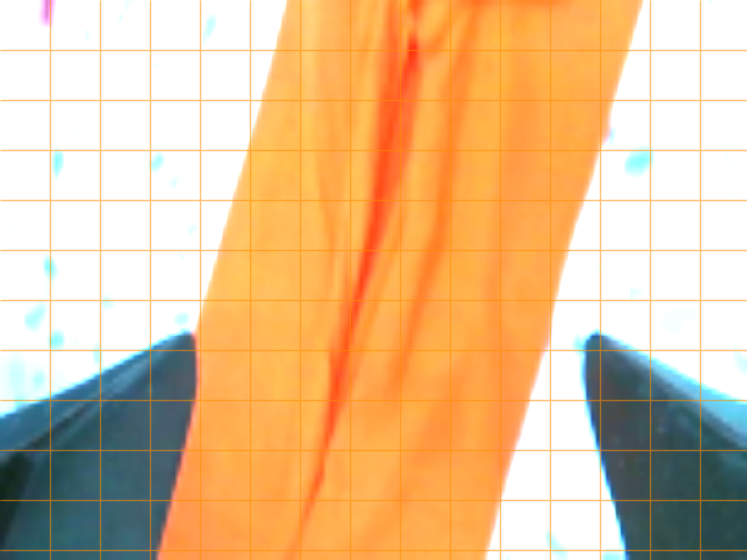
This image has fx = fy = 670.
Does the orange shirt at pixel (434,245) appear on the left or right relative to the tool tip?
right
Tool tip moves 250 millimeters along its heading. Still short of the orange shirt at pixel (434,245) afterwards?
No
